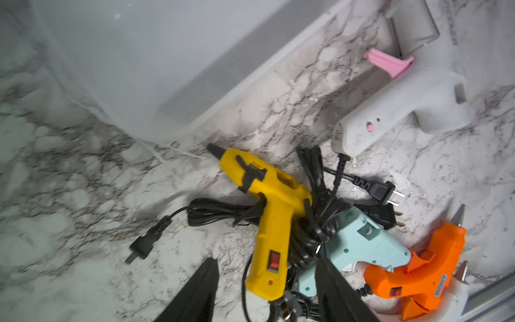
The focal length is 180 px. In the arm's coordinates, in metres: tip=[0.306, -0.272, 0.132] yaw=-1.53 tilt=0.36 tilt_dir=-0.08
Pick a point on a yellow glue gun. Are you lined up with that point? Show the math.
Yellow glue gun: pixel (258, 178)
Going straight down, the gripper lands at: (259, 207)
Error right in the picture ≈ 0.000 m
Error up in the picture ≈ 0.028 m
Picture right, in the arm's axes = (cos(yaw), sin(yaw)) = (cos(-1.53), sin(-1.53)) = (0.041, -0.999)
Picture up, in the arm's axes = (-sin(yaw), cos(yaw)) = (0.999, 0.041)
Move = error right * picture right + error up * picture up = 0.000 * (0.041, -0.999) + 0.028 * (0.999, 0.041) = (0.028, 0.001) m
Goal = tip + move = (0.306, -0.272) + (0.028, 0.001) = (0.334, -0.271) m
Distance to move = sqrt(0.028^2 + 0.001^2) = 0.028 m
Lined up (within 0.02 m)? 0.028 >= 0.02, so no
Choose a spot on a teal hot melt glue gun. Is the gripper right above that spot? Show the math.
Teal hot melt glue gun: pixel (362, 242)
Going straight down, the gripper lands at: (259, 207)
Error right in the picture ≈ 0.110 m
Error up in the picture ≈ -0.040 m
Picture right, in the arm's axes = (cos(yaw), sin(yaw)) = (cos(-1.53), sin(-1.53)) = (0.041, -0.999)
Picture up, in the arm's axes = (-sin(yaw), cos(yaw)) = (0.999, 0.041)
Move = error right * picture right + error up * picture up = 0.110 * (0.041, -0.999) + (-0.040) * (0.999, 0.041) = (-0.035, -0.112) m
Goal = tip + move = (0.306, -0.272) + (-0.035, -0.112) = (0.271, -0.384) m
Distance to move = sqrt((-0.035)^2 + (-0.112)^2) = 0.117 m
Lined up (within 0.02 m)? 0.117 >= 0.02, so no
